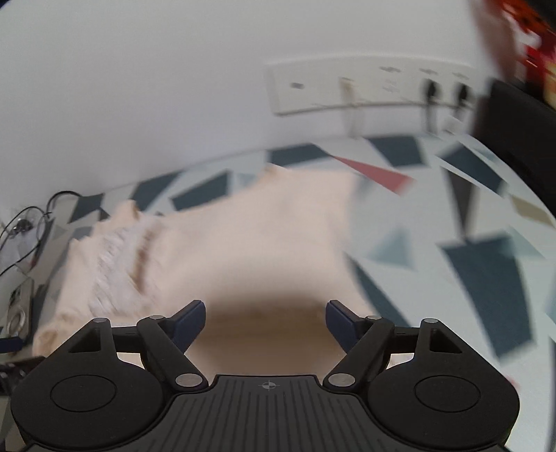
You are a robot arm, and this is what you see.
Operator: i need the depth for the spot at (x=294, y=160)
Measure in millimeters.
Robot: 398
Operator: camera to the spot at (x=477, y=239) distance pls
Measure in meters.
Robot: 0.221
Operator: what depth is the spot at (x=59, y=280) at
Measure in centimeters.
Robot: 31.9
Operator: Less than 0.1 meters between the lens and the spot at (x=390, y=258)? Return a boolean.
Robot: False
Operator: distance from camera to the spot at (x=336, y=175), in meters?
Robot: 0.261
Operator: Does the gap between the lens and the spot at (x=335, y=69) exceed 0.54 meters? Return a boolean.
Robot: False
